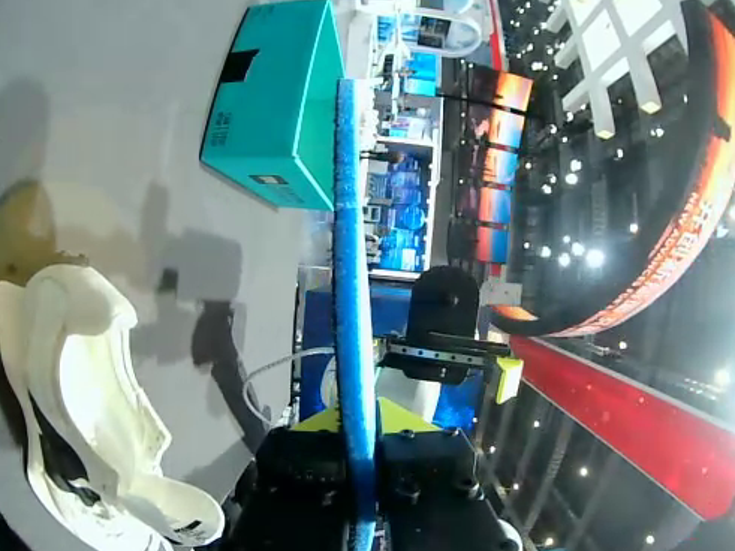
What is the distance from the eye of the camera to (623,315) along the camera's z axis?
357.7 cm

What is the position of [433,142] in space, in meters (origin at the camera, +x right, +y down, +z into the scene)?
(1.455, -2.993, 6.596)

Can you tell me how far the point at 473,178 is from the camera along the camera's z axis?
6656 millimetres

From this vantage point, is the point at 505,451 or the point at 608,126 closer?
the point at 608,126

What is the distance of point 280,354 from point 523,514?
724.9 centimetres

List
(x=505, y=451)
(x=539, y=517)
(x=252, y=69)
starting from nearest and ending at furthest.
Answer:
(x=252, y=69) < (x=539, y=517) < (x=505, y=451)

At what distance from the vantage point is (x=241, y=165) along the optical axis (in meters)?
0.401

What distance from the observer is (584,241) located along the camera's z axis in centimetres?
477.9

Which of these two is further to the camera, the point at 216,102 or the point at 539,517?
the point at 539,517

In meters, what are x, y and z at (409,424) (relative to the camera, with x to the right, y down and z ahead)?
(0.011, 0.041, 0.080)

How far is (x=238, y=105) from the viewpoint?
366 millimetres

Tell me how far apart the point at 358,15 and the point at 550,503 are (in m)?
9.833

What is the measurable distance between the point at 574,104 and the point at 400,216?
4.622 metres

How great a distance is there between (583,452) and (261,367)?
5.858 m

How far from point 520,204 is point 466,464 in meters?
7.490

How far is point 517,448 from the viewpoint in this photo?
18.918 feet

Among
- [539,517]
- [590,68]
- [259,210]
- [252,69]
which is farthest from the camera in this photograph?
[539,517]

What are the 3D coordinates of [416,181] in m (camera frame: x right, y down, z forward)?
(1.101, -2.121, 6.900)

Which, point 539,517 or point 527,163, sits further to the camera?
point 527,163

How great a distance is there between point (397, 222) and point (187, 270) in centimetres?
688.8

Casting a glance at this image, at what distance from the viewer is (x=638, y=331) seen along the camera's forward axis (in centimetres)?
349.2

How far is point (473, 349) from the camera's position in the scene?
0.857 ft

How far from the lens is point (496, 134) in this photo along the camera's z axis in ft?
20.838
